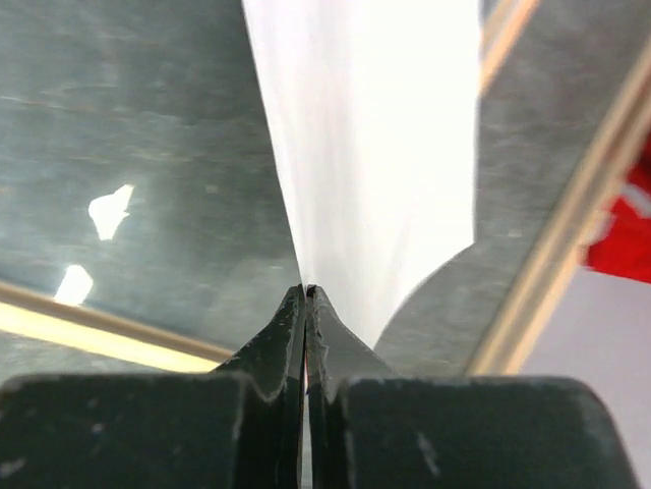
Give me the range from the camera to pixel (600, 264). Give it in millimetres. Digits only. 346
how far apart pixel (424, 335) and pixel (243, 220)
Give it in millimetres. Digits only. 246
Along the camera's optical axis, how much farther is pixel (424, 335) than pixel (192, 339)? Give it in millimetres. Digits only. 143
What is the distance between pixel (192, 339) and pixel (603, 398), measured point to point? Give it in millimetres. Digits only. 482
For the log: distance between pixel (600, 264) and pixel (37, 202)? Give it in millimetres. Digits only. 391
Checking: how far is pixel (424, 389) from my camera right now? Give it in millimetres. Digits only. 34
